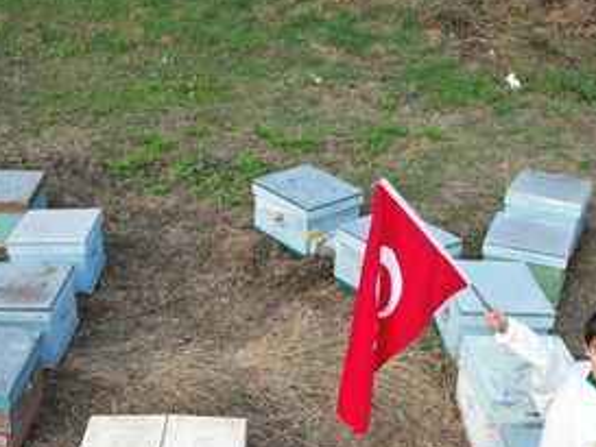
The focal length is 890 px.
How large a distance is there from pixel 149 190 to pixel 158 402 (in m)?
4.27

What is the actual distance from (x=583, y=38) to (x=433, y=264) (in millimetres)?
11175

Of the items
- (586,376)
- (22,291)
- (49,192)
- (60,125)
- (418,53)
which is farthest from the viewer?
(418,53)

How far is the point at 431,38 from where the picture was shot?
50.1 ft

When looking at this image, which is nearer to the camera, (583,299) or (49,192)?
(583,299)

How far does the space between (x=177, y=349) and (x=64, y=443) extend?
1534 millimetres

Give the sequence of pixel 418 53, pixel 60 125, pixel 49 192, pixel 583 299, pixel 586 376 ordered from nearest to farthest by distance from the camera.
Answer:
pixel 586 376 < pixel 583 299 < pixel 49 192 < pixel 60 125 < pixel 418 53

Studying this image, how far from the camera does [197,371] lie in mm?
7221

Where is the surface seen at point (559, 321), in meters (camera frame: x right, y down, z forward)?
(2.31, 0.89, 8.24)

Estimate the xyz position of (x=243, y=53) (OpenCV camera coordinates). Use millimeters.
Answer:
(-934, -2771, 14984)

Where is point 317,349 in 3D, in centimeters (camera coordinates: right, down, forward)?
(16, 108, 761)

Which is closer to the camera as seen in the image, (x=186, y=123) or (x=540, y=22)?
(x=186, y=123)

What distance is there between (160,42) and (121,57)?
2.65 ft

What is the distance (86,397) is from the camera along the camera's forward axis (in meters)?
6.82

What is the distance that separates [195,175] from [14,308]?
179 inches

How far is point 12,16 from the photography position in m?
16.2

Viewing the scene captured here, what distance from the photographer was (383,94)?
13.5 m

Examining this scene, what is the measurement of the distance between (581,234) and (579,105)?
409cm

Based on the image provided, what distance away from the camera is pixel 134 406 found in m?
6.73

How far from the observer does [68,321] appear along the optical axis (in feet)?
24.3

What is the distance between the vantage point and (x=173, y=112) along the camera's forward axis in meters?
12.9

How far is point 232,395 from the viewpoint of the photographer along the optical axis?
22.7 feet

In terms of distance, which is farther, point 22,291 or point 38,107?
point 38,107
